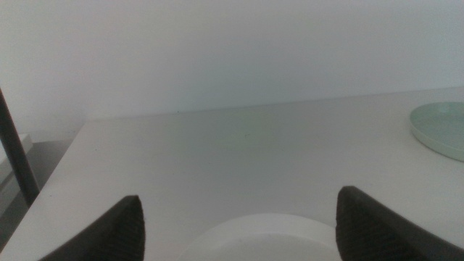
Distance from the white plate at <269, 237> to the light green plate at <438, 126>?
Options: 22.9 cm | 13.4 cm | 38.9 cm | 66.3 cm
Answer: 38.9 cm
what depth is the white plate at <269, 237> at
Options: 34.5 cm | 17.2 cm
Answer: 34.5 cm
